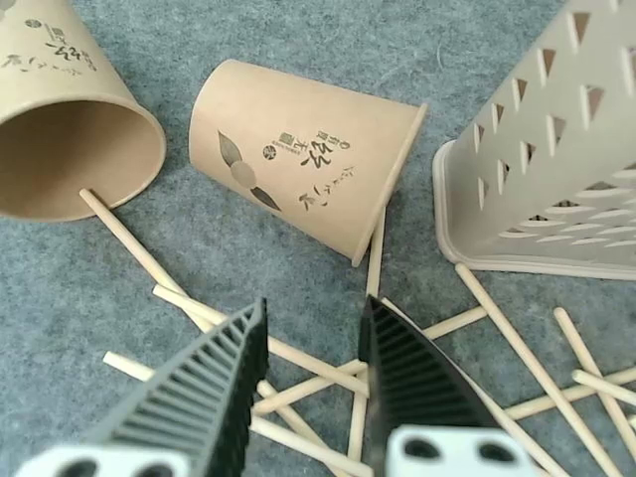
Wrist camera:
Query: Is the spot at (511, 397) out past 0.084 m from the camera? Reply YES or NO.
Result: YES.
Query: does the spot at (19, 76) sit closer to the lens than the spot at (196, 52) does
Reply YES or NO.
Result: YES.
Query: In three-dimensional space, how far apart are the spot at (21, 239) and the spot at (196, 52)? I need it in meters.
Result: 0.129
Query: Order the spot at (21, 239) and the spot at (278, 109) by distance to the camera: which is closest?
Result: spot at (278, 109)
Query: I want to know how far the spot at (516, 310) is from the camera. I need it in meters.
Result: 0.218
Query: Along the viewing direction, how far away is the spot at (129, 341)? I need it in meters.
Result: 0.196
Query: Say how far the spot at (511, 397) is from the spot at (278, 109). I need it in meters.
Result: 0.163
